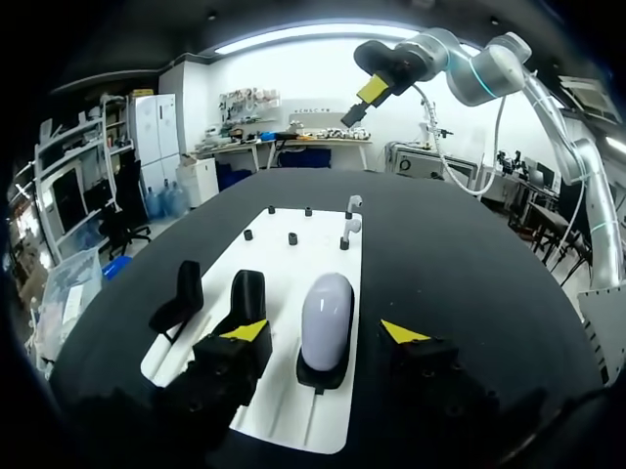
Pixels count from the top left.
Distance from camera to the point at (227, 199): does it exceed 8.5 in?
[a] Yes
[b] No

a

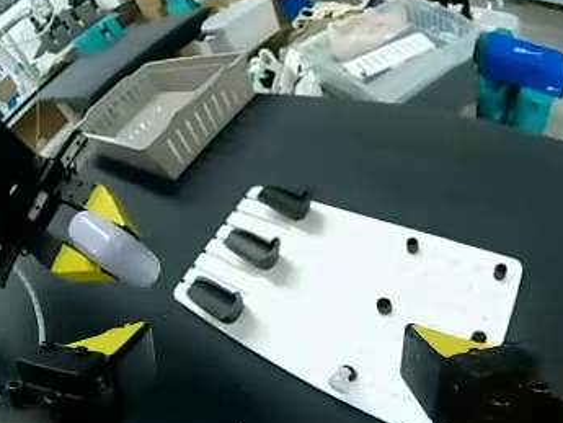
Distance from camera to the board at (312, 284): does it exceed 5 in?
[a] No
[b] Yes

b

